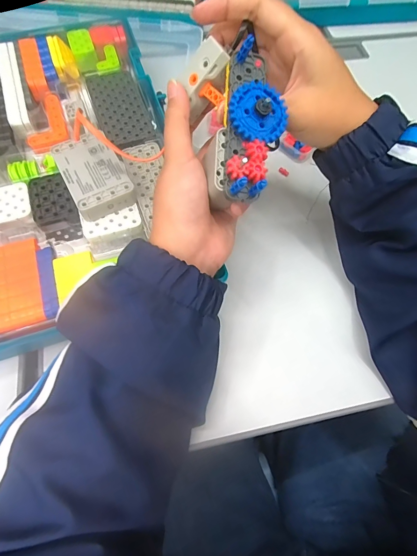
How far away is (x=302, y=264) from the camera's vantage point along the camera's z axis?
0.33 metres

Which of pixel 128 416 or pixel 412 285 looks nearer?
pixel 128 416

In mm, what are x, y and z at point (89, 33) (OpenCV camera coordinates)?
(-137, -281, 374)

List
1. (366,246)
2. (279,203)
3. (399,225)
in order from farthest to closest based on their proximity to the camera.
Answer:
1. (279,203)
2. (366,246)
3. (399,225)

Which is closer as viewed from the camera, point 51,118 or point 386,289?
point 386,289

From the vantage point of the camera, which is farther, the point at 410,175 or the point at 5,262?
the point at 5,262

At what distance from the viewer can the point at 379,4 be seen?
482 mm

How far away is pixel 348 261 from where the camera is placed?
0.998ft

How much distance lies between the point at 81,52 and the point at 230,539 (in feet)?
1.86

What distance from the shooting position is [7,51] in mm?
357

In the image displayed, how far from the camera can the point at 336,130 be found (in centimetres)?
23.2

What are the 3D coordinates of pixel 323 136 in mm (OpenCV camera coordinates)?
(84, -103, 237)

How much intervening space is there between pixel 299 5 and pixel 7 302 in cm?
54.1

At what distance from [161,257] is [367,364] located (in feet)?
0.69

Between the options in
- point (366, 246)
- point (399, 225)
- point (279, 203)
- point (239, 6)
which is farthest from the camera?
point (279, 203)

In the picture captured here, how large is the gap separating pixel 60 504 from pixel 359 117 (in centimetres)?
30.9

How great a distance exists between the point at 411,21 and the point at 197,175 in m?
0.56

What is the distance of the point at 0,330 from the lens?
24.5 centimetres

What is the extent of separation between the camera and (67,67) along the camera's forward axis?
36.7 cm

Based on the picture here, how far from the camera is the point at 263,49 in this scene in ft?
0.82

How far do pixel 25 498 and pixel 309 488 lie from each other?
33.7 centimetres

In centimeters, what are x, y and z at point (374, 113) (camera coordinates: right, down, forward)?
(11.7, -11.6, 22.9)

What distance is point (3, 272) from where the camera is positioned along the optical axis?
0.26m
